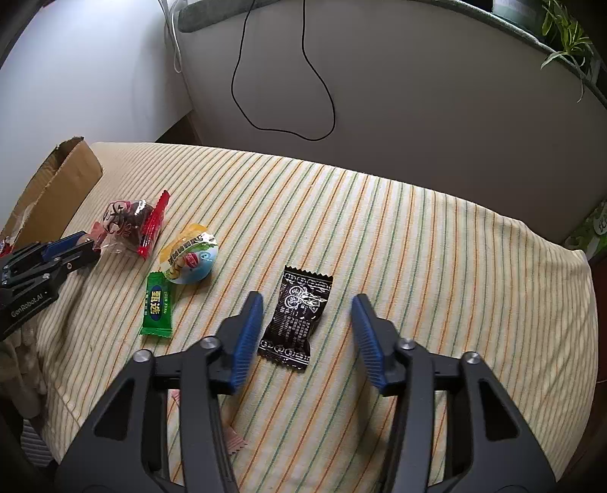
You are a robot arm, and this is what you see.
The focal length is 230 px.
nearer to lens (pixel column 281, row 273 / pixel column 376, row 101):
Pixel column 281, row 273
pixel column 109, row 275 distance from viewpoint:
143 mm
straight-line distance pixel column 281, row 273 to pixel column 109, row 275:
150 mm
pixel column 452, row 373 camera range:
63 mm
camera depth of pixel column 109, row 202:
188 mm
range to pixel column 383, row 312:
121 mm
